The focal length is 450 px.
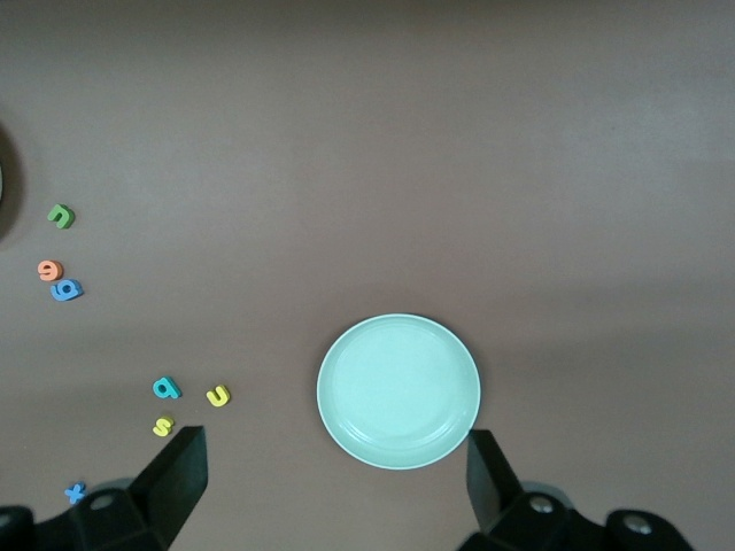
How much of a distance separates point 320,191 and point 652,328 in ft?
1.434

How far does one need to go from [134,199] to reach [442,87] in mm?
395

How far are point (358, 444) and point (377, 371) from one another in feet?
0.317

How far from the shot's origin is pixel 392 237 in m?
0.537

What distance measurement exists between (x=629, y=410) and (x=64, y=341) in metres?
0.729

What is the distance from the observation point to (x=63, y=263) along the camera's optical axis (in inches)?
22.05

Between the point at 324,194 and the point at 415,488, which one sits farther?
the point at 415,488

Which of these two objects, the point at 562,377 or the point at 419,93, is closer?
the point at 419,93

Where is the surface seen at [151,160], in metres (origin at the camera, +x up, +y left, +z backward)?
(0.143, 0.267, -0.538)

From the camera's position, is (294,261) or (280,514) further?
(280,514)

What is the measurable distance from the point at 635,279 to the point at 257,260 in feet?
1.506

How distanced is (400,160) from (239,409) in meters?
0.376

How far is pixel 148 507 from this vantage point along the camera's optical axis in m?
0.113

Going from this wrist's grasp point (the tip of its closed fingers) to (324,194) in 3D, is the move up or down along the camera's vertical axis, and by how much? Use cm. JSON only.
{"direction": "up", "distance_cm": 15.9}

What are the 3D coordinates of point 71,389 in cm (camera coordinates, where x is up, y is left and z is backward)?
(-14.9, 39.6, -58.3)

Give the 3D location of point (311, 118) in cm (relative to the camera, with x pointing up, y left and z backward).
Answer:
(18.7, 6.9, -52.3)

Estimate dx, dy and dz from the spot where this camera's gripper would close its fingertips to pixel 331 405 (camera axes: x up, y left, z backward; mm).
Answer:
(-101, 38, -392)

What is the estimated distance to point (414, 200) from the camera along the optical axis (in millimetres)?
530

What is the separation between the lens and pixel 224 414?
1.898 ft

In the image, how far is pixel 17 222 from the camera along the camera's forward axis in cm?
55.5

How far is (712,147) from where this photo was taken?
50.7 centimetres

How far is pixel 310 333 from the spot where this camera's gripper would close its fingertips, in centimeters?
40.0

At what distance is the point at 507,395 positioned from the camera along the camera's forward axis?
557 millimetres

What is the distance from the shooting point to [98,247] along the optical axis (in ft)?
1.822

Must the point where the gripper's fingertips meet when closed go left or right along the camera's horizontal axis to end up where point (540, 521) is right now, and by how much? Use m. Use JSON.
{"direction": "right", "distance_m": 0.049}
